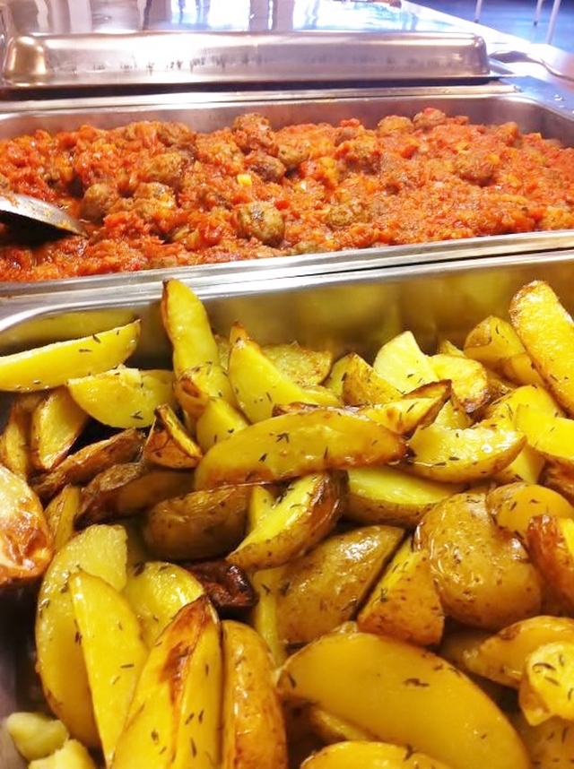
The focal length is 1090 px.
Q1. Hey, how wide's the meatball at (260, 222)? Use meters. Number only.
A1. 0.030

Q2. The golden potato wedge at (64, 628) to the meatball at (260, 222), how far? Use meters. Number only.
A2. 0.308

